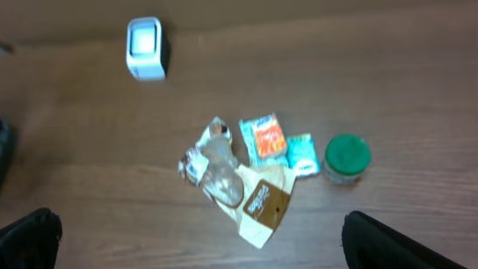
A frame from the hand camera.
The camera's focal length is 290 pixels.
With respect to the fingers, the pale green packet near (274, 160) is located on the right.
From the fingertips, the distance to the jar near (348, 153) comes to 42 centimeters.
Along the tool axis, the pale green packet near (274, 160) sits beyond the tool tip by 37 centimeters.
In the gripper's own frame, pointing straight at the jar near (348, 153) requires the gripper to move down.
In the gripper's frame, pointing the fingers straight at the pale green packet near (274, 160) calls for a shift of 12 centimeters right and 21 centimeters down.
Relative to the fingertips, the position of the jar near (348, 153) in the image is higher.
